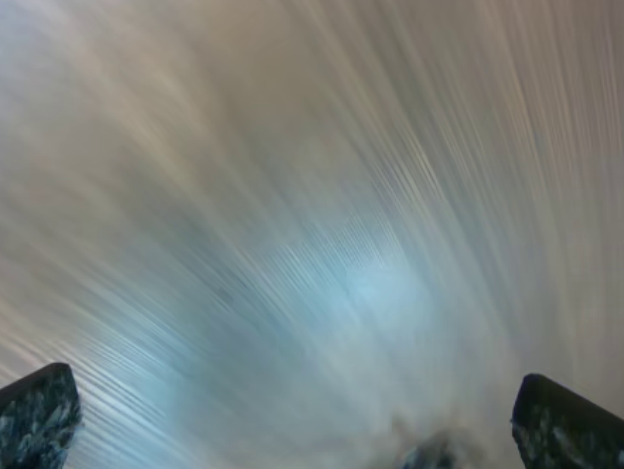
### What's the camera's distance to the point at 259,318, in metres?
The depth is 0.322 m.

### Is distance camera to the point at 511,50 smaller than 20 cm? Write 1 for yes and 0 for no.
0

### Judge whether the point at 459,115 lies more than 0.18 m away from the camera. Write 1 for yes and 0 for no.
1

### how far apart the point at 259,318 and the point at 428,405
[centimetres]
22.4 cm

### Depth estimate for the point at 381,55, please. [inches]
Roughly 9.4 in.

